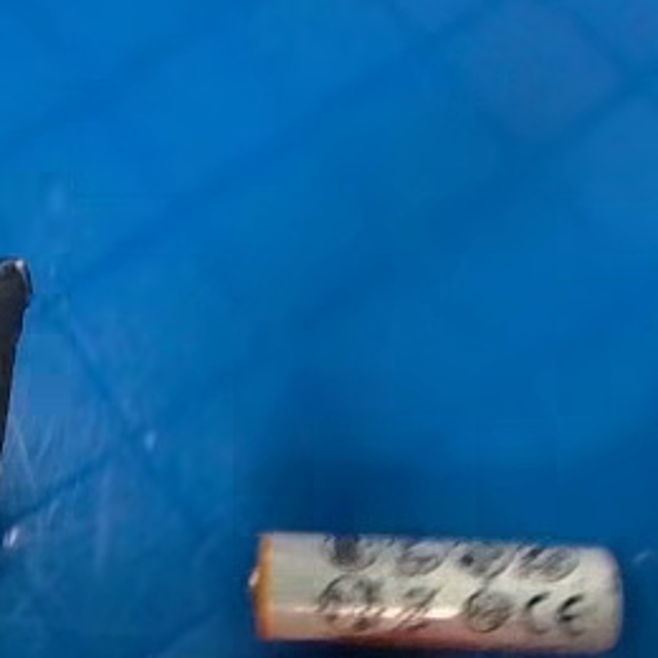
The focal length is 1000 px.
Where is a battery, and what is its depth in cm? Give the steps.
Position in the image: (434, 590)
Edge pixels: (251, 585), (622, 603)
Size in the image = √((622 − 251)² + (603 − 585)²) = 371 px
Actual size ≈ 4.8 cm
Depth = focal length × actual size / size in the image = 1000 × 4.8 / 371 = 12.9 cm
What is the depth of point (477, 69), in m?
0.168
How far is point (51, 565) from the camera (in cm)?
14.2
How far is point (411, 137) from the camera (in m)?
0.164
